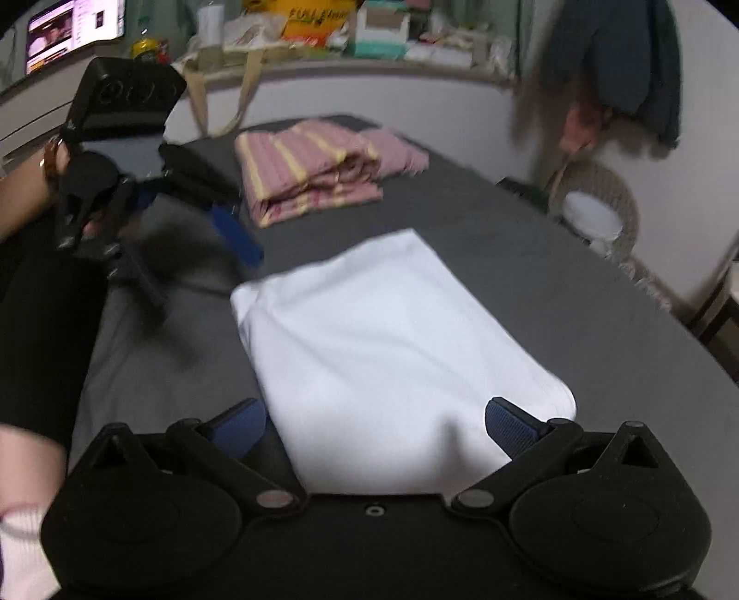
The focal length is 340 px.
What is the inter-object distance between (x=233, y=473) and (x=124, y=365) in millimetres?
248

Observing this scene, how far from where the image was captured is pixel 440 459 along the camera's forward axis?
0.586 ft

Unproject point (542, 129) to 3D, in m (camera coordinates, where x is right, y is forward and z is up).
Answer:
(0.778, 1.290, 0.894)

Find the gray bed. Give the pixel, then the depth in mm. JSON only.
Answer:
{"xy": [530, 276], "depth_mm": 356}

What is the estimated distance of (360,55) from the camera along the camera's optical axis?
0.767 meters

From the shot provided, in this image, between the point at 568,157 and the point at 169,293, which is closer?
the point at 169,293

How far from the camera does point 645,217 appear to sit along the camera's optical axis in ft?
3.701

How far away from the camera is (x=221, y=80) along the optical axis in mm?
545

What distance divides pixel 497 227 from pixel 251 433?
404 millimetres

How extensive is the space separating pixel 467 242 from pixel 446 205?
0.090m

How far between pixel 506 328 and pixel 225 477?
28.1 centimetres

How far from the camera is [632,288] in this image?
0.370m

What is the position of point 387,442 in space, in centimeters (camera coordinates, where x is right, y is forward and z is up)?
(0.6, 18.0, -6.7)

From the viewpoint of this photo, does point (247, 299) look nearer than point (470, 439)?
No

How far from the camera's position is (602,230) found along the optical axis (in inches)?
39.72

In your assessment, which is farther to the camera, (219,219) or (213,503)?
(219,219)

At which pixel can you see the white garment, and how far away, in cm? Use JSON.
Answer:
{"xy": [393, 350], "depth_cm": 22.7}

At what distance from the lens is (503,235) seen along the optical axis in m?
0.410

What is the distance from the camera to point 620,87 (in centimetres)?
70.4
